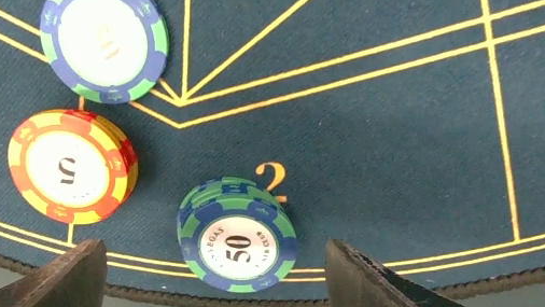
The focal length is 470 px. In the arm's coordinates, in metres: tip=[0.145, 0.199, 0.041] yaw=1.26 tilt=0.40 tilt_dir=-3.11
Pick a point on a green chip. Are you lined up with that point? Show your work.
Green chip: at (237, 235)
Spot straight below the gripper: (219, 250)
Error right in the image: about 0.005 m
Error up in the image: about 0.006 m
Image right, in the arm's axes = (cos(yaw), sin(yaw)) = (cos(1.26), sin(1.26)) = (0.306, 0.952)
Image up, in the arm's axes = (-sin(yaw), cos(yaw)) = (-0.952, 0.306)
Move = error right * image right + error up * image up = 0.005 * (0.306, 0.952) + 0.006 * (-0.952, 0.306) = (-0.004, 0.007) m
Target = tip + move = (0.145, 0.199) + (-0.004, 0.007) = (0.141, 0.206) m
Length of the move = sqrt((-0.004)^2 + 0.007^2) = 0.008 m
Lined up (within 0.02 m)? 0.008 < 0.02, so yes
